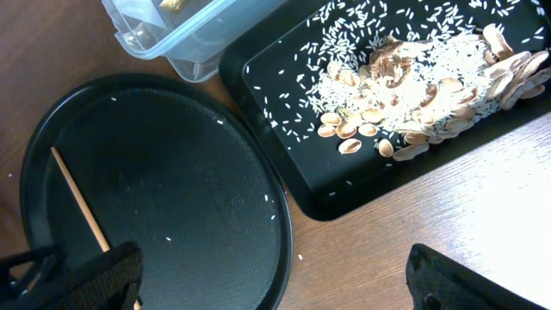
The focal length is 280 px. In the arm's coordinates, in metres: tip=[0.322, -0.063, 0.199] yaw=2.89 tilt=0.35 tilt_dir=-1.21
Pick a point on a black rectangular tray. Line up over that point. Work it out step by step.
Black rectangular tray: at (318, 172)
Going straight down, the gripper lands at: (314, 160)
Offset right in the picture ≈ 0.005 m
Offset up in the picture ≈ -0.012 m
Picture right, in the arm's axes = (cos(yaw), sin(yaw)) = (cos(2.89), sin(2.89)) = (-0.969, 0.249)
Picture up, in the arm's axes = (-sin(yaw), cos(yaw)) = (-0.249, -0.969)
Move = offset right × picture right + offset up × picture up = 0.005 × (-0.969, 0.249) + (-0.012) × (-0.249, -0.969) = (-0.002, 0.013) m
Target = tip + move = (0.322, -0.063) + (-0.002, 0.013) = (0.320, -0.050) m
Length of the move = √((-0.002)² + 0.013²) = 0.013 m
Already lined up (within 0.02 m)? 0.013 < 0.02, so yes
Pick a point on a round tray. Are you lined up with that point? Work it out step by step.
Round tray: at (169, 167)
Going straight down, the gripper lands at: (314, 160)
Offset right in the picture ≈ -0.170 m
Offset up in the picture ≈ -0.015 m
Picture right, in the arm's axes = (cos(yaw), sin(yaw)) = (cos(2.89), sin(2.89)) = (-0.969, 0.249)
Picture up, in the arm's axes = (-sin(yaw), cos(yaw)) = (-0.249, -0.969)
Move = offset right × picture right + offset up × picture up = -0.170 × (-0.969, 0.249) + (-0.015) × (-0.249, -0.969) = (0.168, -0.028) m
Target = tip + move = (0.322, -0.063) + (0.168, -0.028) = (0.490, -0.091) m
Length of the move = √(0.168² + (-0.028)²) = 0.170 m
Lined up (within 0.02 m)? 0.170 ≥ 0.02, so no
